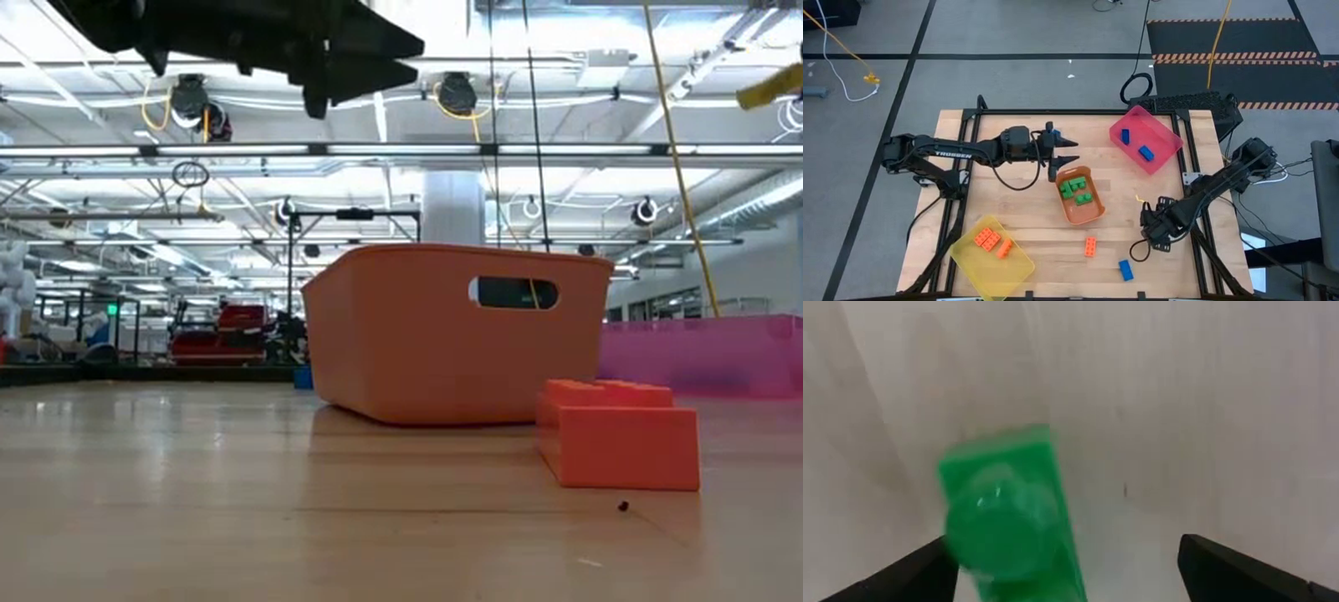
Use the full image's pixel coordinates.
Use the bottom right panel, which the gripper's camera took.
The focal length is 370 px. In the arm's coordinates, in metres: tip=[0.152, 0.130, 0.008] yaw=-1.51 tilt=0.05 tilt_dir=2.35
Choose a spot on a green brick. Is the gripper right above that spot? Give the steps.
Green brick: pixel (1007, 569)
Where the gripper would land: (1068, 547)
Error right in the picture ≈ -0.015 m
Error up in the picture ≈ 0.007 m, after correcting for the viewing angle (in raw pixels, the point is below the landing spot)
Picture right, in the arm's axes = (cos(yaw), sin(yaw)) = (cos(-1.51), sin(-1.51)) = (0.061, -0.998)
Picture up, in the arm's axes = (-sin(yaw), cos(yaw)) = (0.998, 0.061)
Move = error right × picture right + error up × picture up = -0.015 × (0.061, -0.998) + 0.007 × (0.998, 0.061) = (0.006, 0.015) m
Goal = tip + move = (0.152, 0.130) + (0.006, 0.015) = (0.158, 0.145) m
Length of the move = √(0.006² + 0.015²) = 0.016 m
Lined up (within 0.02 m)? 0.016 < 0.02, so yes
